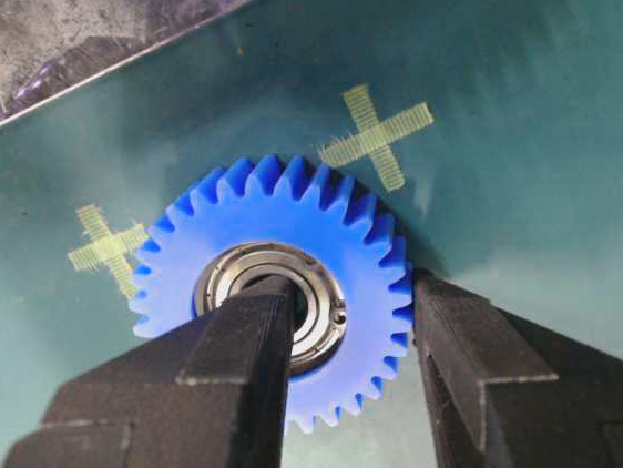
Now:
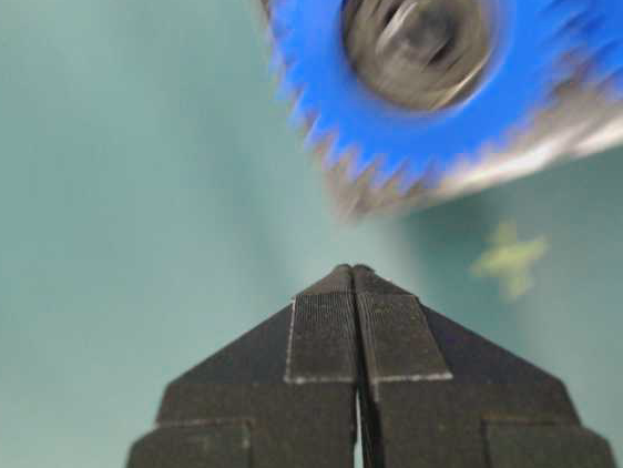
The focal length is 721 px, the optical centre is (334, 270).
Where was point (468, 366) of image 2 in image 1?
on the gripper
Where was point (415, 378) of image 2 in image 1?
on the gripper
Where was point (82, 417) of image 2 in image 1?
out of view
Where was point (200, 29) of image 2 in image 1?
out of view
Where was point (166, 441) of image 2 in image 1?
on the gripper
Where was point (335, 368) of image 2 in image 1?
on the gripper
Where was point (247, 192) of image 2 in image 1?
out of view
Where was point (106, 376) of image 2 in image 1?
out of view
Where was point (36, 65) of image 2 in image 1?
out of view
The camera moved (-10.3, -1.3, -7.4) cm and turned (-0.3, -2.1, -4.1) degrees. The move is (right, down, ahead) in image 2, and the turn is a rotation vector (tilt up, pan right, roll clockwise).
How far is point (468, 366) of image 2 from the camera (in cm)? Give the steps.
Match in image 1: it moves with the camera, so can't triangulate
Depth by eye ≈ 9.7 cm
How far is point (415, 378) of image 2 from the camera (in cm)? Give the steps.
Match in image 1: it moves with the camera, so can't triangulate
Depth by eye ≈ 9.3 cm
